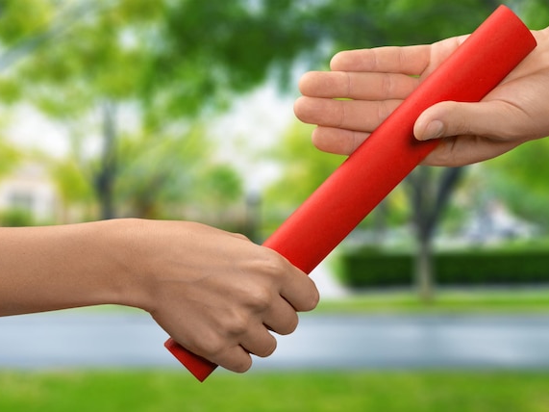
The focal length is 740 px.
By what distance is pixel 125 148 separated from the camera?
23.5 meters

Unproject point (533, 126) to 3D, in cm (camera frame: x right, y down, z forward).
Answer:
(60, -18, 173)

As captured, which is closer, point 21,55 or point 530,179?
point 21,55

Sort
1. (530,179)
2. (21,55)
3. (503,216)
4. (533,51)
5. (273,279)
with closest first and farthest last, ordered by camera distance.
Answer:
(273,279)
(533,51)
(21,55)
(530,179)
(503,216)

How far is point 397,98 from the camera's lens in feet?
6.09

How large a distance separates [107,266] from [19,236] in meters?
0.19

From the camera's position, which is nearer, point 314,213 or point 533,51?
point 314,213

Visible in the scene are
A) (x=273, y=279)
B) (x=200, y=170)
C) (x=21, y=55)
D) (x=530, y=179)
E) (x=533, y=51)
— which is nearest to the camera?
(x=273, y=279)

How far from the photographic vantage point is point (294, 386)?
8009 millimetres

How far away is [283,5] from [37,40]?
235 inches

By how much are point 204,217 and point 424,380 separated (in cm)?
2955

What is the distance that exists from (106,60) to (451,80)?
12.2 m

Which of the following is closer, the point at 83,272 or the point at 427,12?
the point at 83,272

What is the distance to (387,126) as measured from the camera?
5.03 ft

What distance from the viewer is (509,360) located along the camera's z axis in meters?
10.1

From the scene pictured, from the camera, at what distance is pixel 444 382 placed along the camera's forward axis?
320 inches

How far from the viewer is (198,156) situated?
27194 mm

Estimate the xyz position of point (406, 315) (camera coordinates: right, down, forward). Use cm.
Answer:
(251, 208, 1417)

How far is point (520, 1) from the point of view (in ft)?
29.1

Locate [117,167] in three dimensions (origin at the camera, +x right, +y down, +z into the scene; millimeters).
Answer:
(-4976, -1206, 23562)

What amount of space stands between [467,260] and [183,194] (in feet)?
71.0

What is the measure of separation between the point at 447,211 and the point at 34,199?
22.1 meters

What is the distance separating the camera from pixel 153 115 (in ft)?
61.9
